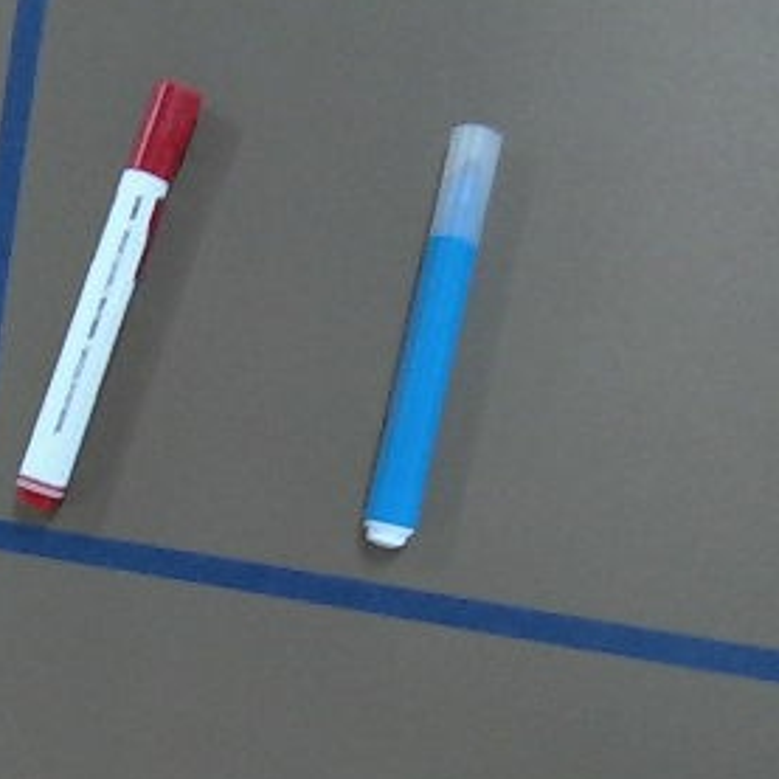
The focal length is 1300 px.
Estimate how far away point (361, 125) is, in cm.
39.5
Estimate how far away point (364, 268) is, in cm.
39.5
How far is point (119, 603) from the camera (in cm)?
40.9
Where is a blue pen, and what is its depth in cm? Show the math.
Pixel: (434, 330)
Edges: (384, 547), (478, 125)
Size in pixels = √((478 - 384)² + (547 - 125)²) = 432 px
Real size ≈ 12.8 cm
Distance from the camera = focal length · real size / size in pixels = 1300 · 12.8 / 432 = 38.5 cm
